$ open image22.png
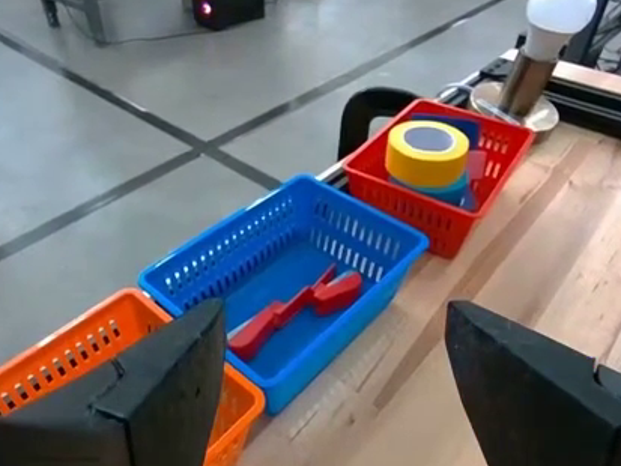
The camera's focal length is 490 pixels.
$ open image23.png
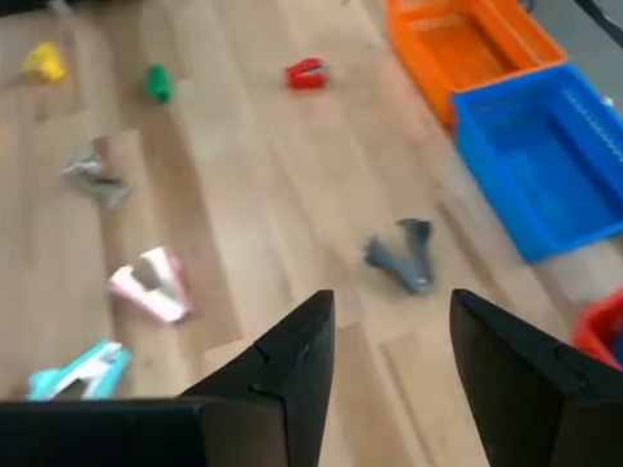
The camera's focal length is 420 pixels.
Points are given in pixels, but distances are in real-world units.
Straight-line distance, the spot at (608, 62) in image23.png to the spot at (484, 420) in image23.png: 80.9 in.
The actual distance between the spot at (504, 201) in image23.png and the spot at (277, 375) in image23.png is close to 11.6 in.
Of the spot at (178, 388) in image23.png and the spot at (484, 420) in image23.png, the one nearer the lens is the spot at (484, 420) in image23.png.
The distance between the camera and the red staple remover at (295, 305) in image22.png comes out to 13.0 in.
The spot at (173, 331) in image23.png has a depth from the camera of 12.5 in.
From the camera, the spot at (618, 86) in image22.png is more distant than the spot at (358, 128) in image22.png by 3.3 in.
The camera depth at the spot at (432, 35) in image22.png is 130.9 in.
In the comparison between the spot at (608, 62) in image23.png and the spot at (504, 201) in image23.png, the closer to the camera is the spot at (504, 201) in image23.png.
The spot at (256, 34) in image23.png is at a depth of 18.4 in.
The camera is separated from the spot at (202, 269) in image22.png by 12.6 in.
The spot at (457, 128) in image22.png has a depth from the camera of 17.1 in.
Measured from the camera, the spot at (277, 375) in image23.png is 2.5 in away.
